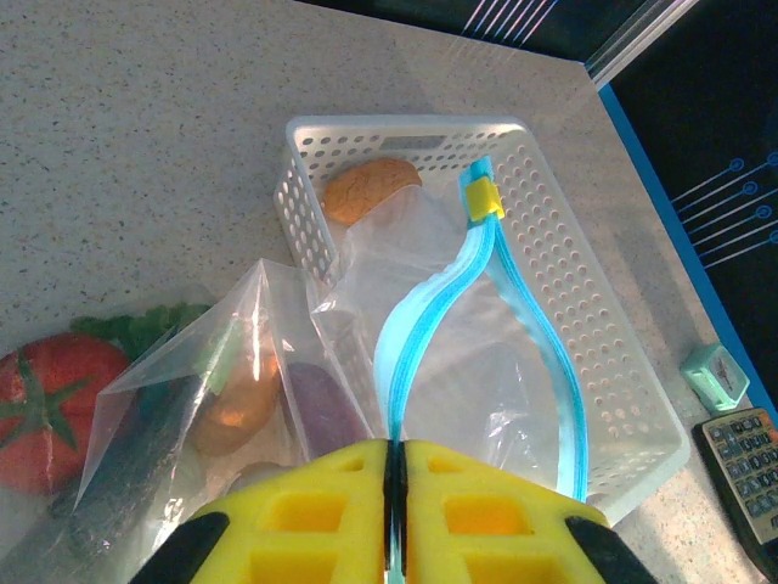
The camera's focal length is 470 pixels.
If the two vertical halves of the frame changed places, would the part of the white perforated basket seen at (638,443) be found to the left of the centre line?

yes

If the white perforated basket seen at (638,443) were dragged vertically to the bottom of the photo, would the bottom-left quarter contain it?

no

